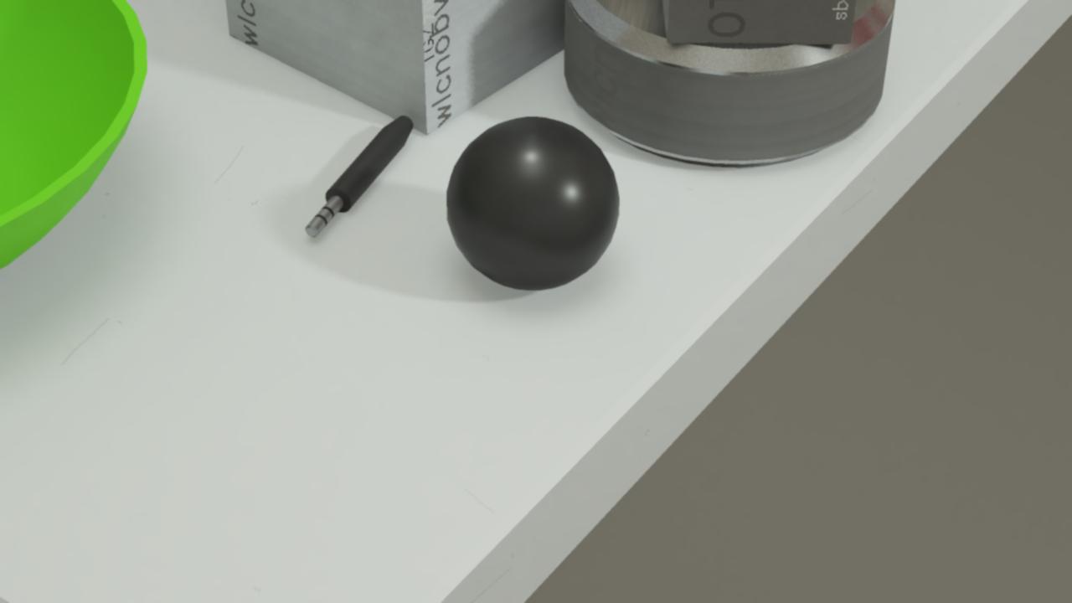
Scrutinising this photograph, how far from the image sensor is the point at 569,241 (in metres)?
0.43

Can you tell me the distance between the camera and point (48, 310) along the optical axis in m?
0.44

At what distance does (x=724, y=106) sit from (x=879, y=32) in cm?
4.5

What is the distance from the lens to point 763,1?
1.504 feet

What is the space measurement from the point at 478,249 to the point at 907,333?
143.1cm

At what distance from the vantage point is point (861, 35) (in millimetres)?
475

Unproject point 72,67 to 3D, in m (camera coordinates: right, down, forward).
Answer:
(-0.116, -0.058, 0.480)

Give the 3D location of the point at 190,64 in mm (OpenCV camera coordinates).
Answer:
(-94, -65, 524)

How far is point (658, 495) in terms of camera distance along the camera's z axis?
1646 millimetres

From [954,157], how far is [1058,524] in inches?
21.12

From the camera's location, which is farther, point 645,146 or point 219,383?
point 645,146

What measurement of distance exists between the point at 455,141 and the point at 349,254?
53 mm

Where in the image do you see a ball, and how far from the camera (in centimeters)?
(533,203), 42.1 centimeters

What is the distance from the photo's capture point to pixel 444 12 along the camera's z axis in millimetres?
480

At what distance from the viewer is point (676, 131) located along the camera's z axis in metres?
0.48

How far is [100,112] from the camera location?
0.46m

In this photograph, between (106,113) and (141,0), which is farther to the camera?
(141,0)

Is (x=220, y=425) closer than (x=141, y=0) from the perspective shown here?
Yes
